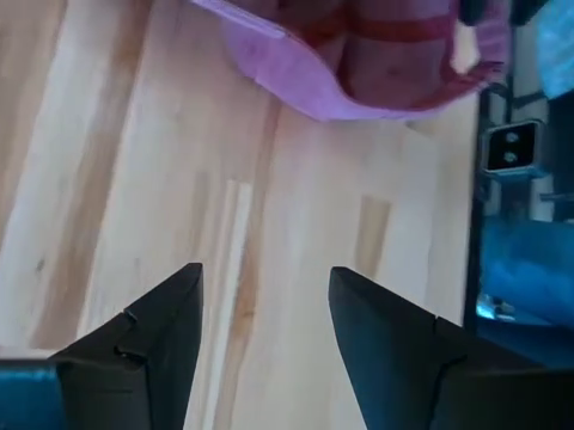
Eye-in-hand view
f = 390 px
Measured at the fingertips, my distance to the pink hat at (348, 57) is 23.5 centimeters.
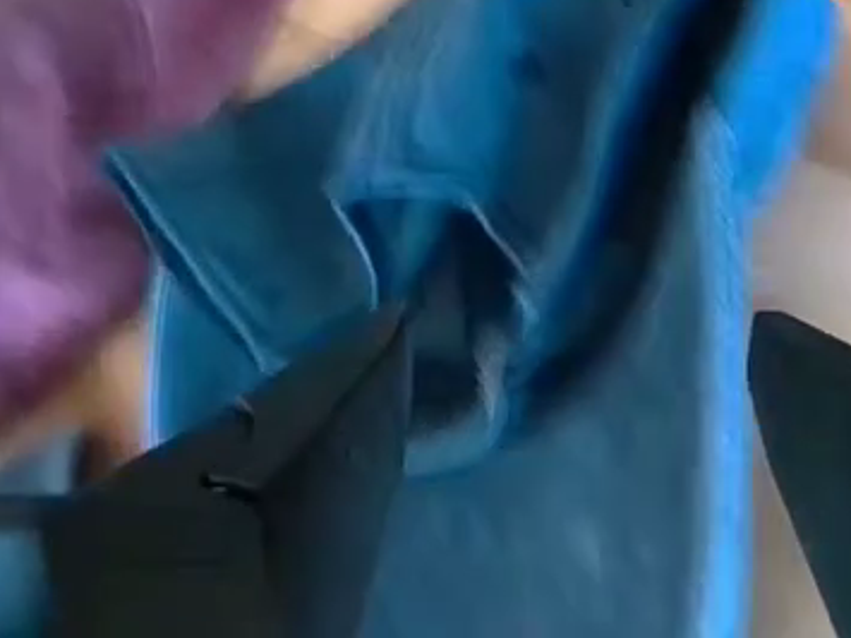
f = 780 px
Measured at the fingertips, my distance to the cloth at (504, 176) is 9.0 centimeters.
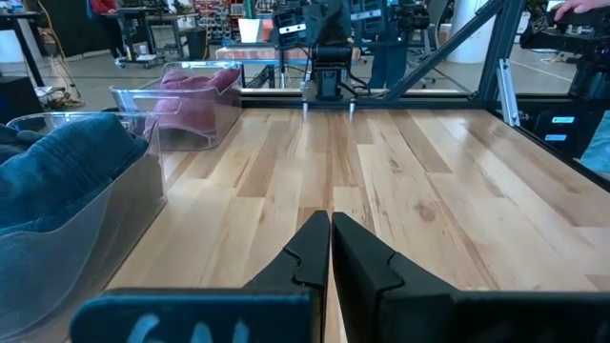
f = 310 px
Measured at the fingertips, my distance to the cloth at (53, 177) is 24.3 centimeters.
